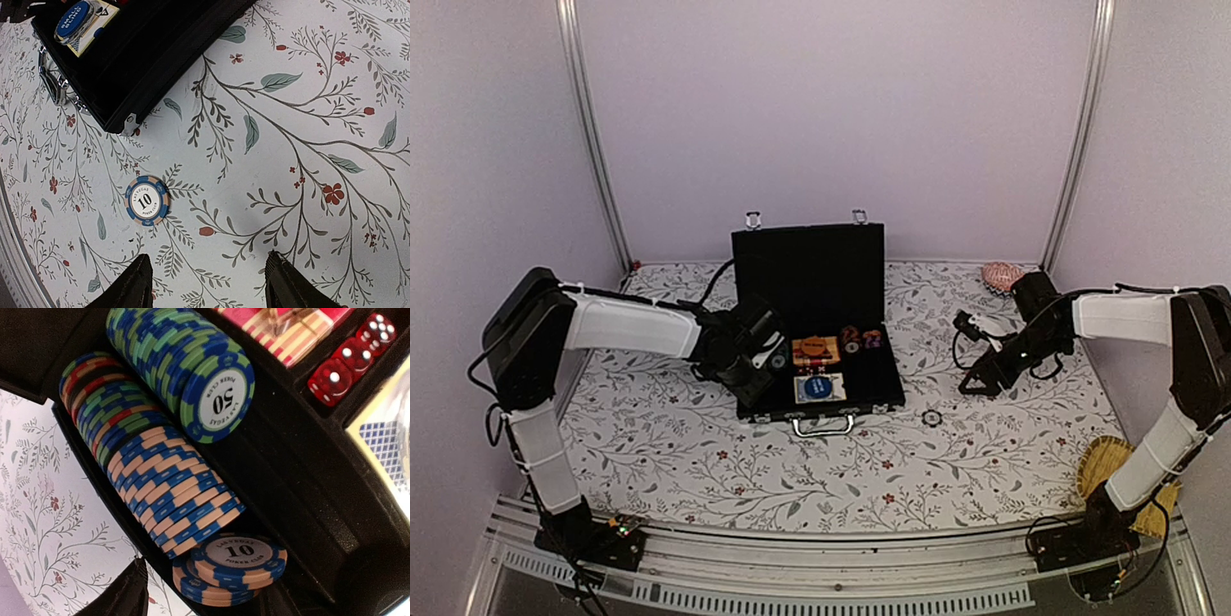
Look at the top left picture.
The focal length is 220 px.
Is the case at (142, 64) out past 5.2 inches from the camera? yes
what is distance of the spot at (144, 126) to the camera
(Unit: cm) approximately 18 centimetres
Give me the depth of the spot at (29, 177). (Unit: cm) approximately 21 centimetres
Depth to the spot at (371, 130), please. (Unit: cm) approximately 13 centimetres
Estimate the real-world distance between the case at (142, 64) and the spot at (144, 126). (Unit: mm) approximately 57 millimetres
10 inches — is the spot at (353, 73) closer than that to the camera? yes
